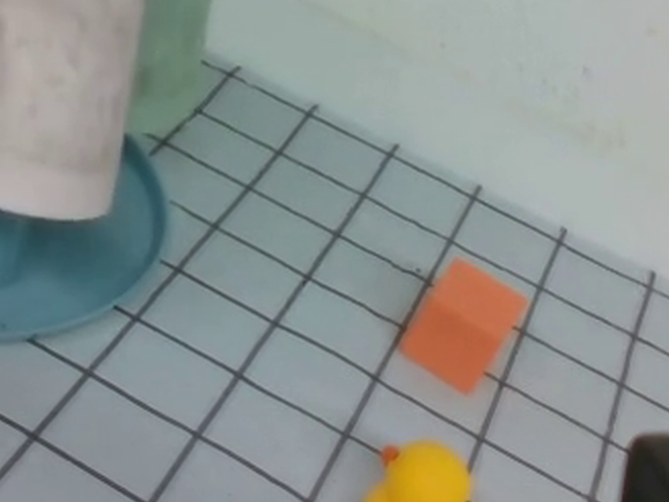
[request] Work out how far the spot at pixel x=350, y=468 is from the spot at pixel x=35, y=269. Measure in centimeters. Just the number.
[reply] 13.7
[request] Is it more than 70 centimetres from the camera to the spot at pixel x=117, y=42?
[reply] No.
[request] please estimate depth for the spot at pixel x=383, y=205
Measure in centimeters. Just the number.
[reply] 56.8
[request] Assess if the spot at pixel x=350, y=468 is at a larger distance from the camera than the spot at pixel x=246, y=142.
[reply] No.
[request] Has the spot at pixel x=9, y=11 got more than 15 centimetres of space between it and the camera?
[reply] Yes.
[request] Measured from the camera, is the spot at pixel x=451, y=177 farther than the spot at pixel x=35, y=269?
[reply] Yes.
